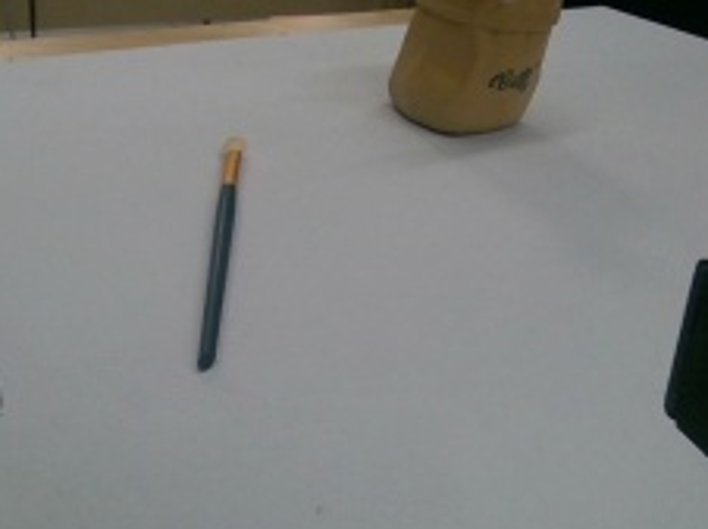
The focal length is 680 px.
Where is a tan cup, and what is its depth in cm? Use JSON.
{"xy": [465, 76], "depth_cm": 35.9}
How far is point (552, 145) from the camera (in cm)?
38.5
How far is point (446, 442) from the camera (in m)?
0.198
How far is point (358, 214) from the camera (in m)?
0.300
